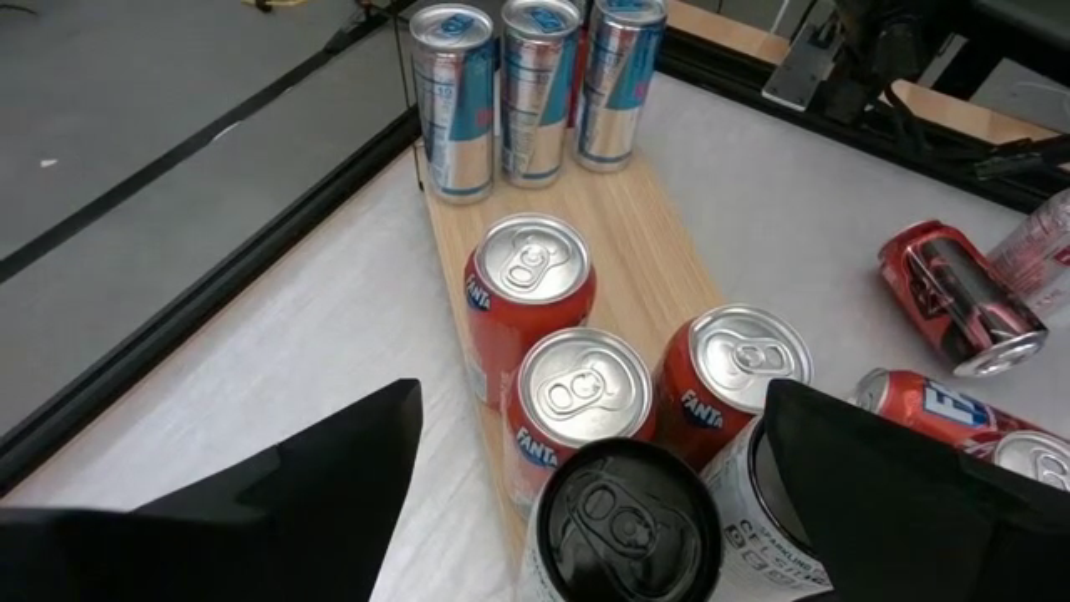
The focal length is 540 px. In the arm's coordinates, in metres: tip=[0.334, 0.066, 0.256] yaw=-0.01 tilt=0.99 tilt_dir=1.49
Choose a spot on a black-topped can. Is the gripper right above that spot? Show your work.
Black-topped can: pixel (622, 545)
Where the gripper would land: (555, 496)
Gap right in the picture ≈ 0.019 m
Gap up in the picture ≈ -0.014 m
Picture right, in the arm's axes = (cos(yaw), sin(yaw)) = (cos(-0.01), sin(-0.01)) = (1.000, -0.010)
Picture up, in the arm's axes = (-sin(yaw), cos(yaw)) = (0.010, 1.000)
Move = gap right × picture right + gap up × picture up = 0.019 × (1.000, -0.010) + (-0.014) × (0.010, 1.000) = (0.019, -0.014) m
New position = tip + move = (0.334, 0.066) + (0.019, -0.014) = (0.353, 0.052) m
Length of the move = √(0.019² + (-0.014)²) = 0.024 m
Lined up (within 0.02 m)? 0.024 ≥ 0.02, so no
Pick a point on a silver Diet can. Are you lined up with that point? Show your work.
Silver Diet can: pixel (452, 27)
Where the gripper would land: (555, 496)
Gap right in the picture ≈ -0.058 m
Gap up in the picture ≈ 0.291 m
Picture right, in the arm's axes = (cos(yaw), sin(yaw)) = (cos(-0.01), sin(-0.01)) = (1.000, -0.010)
Picture up, in the arm's axes = (-sin(yaw), cos(yaw)) = (0.010, 1.000)
Move = gap right × picture right + gap up × picture up = -0.058 × (1.000, -0.010) + 0.291 × (0.010, 1.000) = (-0.055, 0.292) m
New position = tip + move = (0.334, 0.066) + (-0.055, 0.292) = (0.279, 0.358) m
Length of the move = √((-0.055)² + 0.292²) = 0.297 m
Lined up (within 0.02 m)? 0.297 ≥ 0.02, so no
